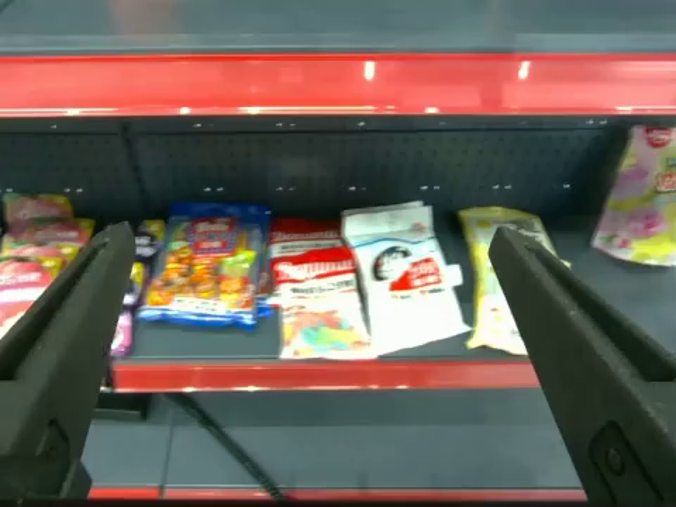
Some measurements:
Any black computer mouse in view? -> No.
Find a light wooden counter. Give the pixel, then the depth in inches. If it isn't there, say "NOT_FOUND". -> NOT_FOUND
